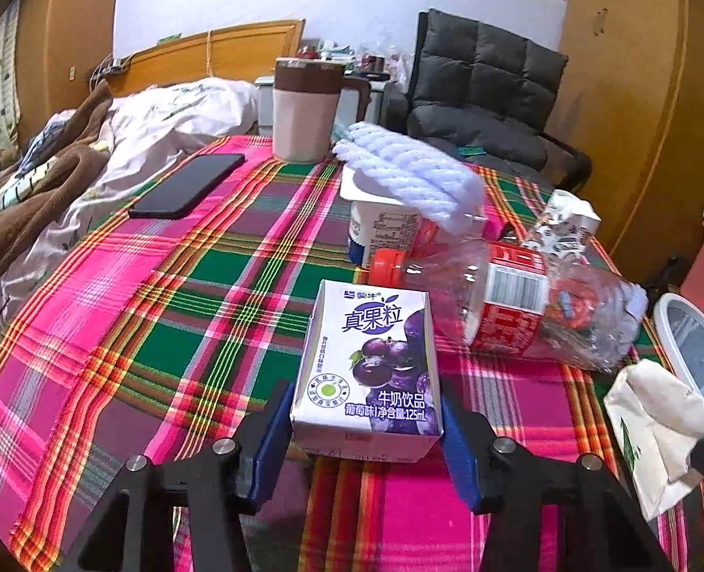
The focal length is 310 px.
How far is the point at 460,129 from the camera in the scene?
72.9cm

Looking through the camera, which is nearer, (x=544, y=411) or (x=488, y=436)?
(x=488, y=436)

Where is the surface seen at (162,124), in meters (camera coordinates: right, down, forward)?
(-0.537, -0.462, 0.672)

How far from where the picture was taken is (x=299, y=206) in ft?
0.919

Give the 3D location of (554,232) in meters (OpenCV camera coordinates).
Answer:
(0.148, -0.042, 0.192)

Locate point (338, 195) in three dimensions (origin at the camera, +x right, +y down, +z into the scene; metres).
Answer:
(-0.014, -0.091, 0.305)

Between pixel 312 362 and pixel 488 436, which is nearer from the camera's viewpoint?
pixel 488 436

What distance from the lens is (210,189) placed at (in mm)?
298

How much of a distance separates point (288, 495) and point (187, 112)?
100.0 centimetres

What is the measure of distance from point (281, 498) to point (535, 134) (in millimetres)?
1012

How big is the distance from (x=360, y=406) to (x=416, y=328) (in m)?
0.043

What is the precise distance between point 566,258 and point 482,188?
0.338ft

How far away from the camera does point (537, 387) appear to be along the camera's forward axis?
151 millimetres

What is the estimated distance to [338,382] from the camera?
102mm

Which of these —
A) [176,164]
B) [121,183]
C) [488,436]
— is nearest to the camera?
[488,436]

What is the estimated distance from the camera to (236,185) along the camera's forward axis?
0.307 metres

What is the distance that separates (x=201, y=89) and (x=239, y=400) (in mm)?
1083

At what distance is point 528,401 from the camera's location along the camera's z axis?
14.4cm

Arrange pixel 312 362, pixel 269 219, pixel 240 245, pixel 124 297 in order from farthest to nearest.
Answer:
pixel 269 219
pixel 240 245
pixel 124 297
pixel 312 362

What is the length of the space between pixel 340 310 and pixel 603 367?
0.179m

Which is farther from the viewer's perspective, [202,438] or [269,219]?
[269,219]

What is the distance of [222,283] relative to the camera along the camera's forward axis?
19.3 cm

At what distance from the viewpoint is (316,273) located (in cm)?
21.0
